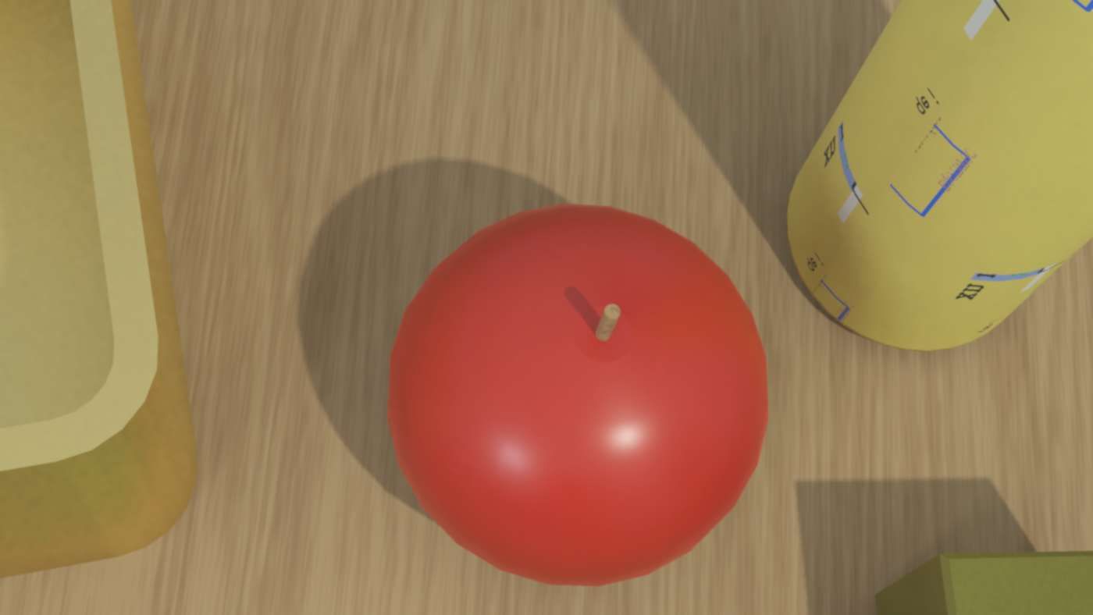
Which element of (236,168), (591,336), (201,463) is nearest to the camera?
(591,336)

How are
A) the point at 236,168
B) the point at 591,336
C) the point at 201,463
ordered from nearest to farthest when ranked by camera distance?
the point at 591,336 < the point at 201,463 < the point at 236,168

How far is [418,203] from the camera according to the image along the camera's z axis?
0.332 m

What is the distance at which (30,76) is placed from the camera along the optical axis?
1.078 ft

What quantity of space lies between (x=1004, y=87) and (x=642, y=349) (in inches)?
2.73

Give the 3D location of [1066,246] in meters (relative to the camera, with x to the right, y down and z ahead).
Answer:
(0.092, -0.011, 0.281)

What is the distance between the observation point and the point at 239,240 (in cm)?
32.4

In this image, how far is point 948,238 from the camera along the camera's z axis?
0.919ft

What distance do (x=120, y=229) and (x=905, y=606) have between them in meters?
0.156

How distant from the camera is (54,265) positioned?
0.314 metres

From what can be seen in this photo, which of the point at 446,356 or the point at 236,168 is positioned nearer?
the point at 446,356

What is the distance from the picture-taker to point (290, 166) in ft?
1.087

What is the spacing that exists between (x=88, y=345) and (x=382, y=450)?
0.061 metres

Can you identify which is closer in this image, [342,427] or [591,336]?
[591,336]

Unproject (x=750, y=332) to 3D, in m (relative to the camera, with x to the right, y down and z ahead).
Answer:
(0.035, 0.004, 0.275)

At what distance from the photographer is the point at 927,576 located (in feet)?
0.924

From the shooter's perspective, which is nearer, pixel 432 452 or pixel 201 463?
pixel 432 452

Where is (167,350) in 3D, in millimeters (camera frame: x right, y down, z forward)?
(-63, 7, 264)

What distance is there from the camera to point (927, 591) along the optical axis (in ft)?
0.925

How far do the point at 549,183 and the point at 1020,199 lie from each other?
10.9 cm

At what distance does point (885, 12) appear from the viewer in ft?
1.187

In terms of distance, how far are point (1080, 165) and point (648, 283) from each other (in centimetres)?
7.1

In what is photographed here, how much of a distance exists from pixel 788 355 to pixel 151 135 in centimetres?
14.0
